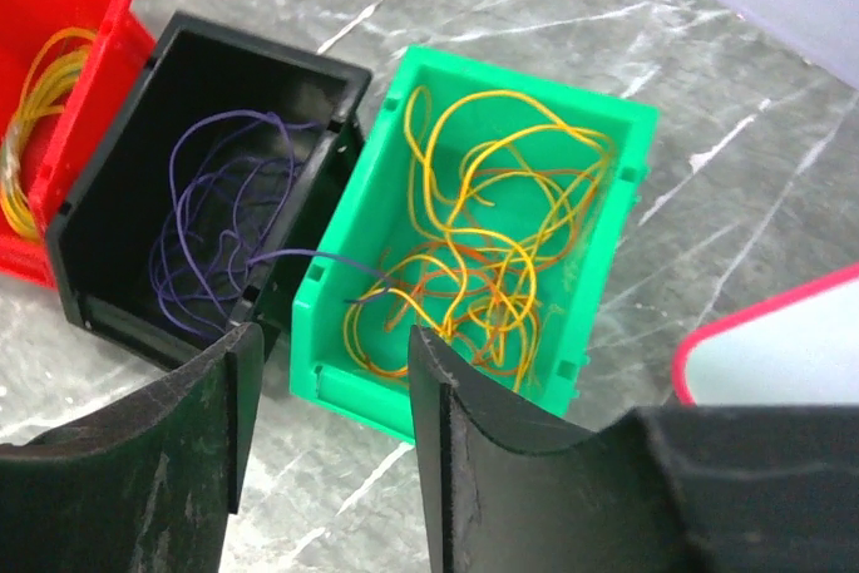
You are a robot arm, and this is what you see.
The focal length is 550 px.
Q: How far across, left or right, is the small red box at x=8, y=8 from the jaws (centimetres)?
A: Left: 21.9 centimetres
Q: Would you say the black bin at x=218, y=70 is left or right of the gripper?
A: Left
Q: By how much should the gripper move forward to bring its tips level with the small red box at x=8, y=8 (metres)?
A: 0.269 metres
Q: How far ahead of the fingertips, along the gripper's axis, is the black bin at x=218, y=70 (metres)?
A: 0.202 metres
